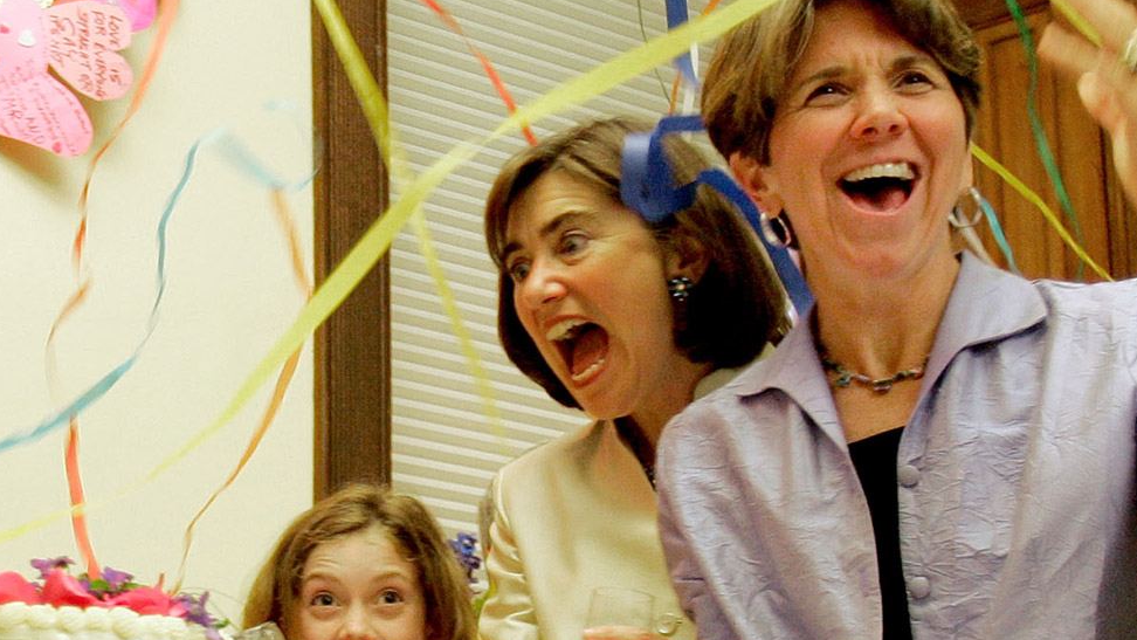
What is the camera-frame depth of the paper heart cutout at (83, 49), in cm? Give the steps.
Edge pixels: (90, 0), (90, 97)
Actual size parallel to the image plane ≈ 16.1 cm
Apparent size = 97 − 0 = 97 px
Focal length ≈ 1710 px
Depth = focal length × actual size / apparent size = 1710 × 16.1 / 97 = 283.8 cm
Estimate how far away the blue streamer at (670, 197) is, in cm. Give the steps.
Edge pixels: (668, 115), (799, 314)
Actual size parallel to the image plane ≈ 25.3 cm
Apparent size = √((799 − 668)² + (314 − 115)²) = 238 px
Depth = focal length × actual size / apparent size = 1710 × 25.3 / 238 = 181.8 cm
